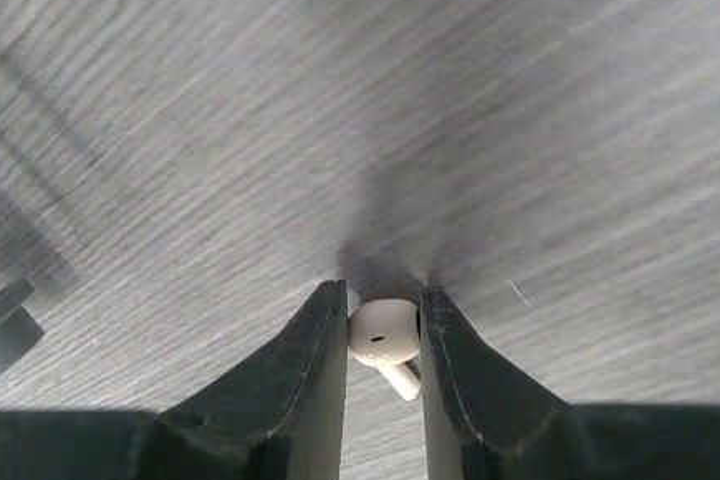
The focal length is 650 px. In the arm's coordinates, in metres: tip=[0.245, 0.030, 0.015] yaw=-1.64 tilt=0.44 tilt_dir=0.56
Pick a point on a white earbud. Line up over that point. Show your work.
White earbud: at (383, 326)
Spot straight below the gripper: (382, 304)
Error right in the picture: about 0.001 m
Error up in the picture: about -0.003 m
Picture right, in the arm's axes = (cos(yaw), sin(yaw)) = (cos(-1.64), sin(-1.64)) = (-0.069, -0.998)
Picture up, in the arm's axes = (-sin(yaw), cos(yaw)) = (0.998, -0.069)
Move = error right * picture right + error up * picture up = 0.001 * (-0.069, -0.998) + (-0.003) * (0.998, -0.069) = (-0.003, -0.001) m
Goal = tip + move = (0.245, 0.030) + (-0.003, -0.001) = (0.242, 0.029) m
Distance to move = sqrt((-0.003)^2 + (-0.001)^2) = 0.003 m
Lined up already (within 0.02 m)? 0.003 < 0.02, so yes
